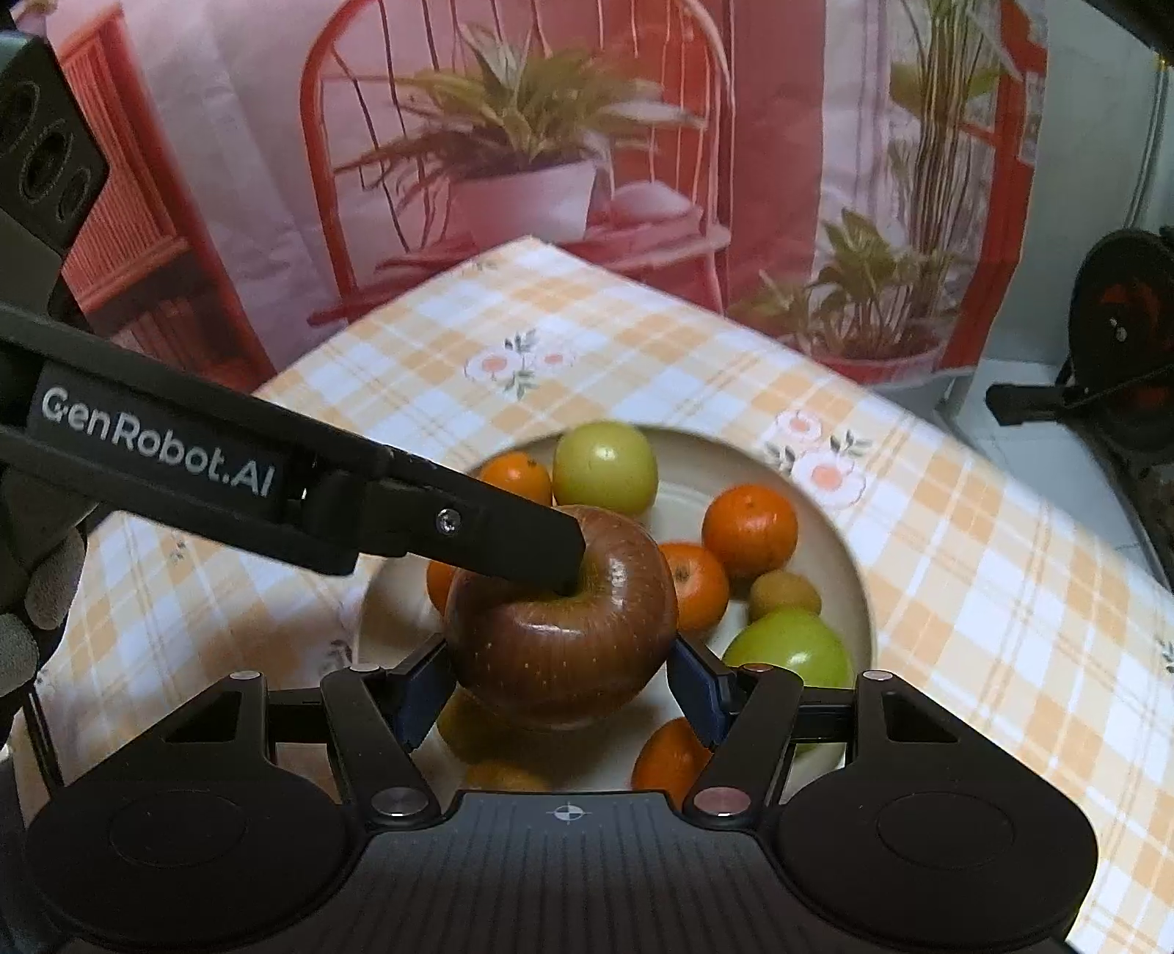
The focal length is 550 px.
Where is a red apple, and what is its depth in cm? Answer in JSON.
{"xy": [548, 660], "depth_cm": 11.3}
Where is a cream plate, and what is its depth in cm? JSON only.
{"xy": [588, 759], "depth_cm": 18.3}
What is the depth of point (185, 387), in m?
0.053
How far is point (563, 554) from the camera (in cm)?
11.5
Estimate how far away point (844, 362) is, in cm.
68.2
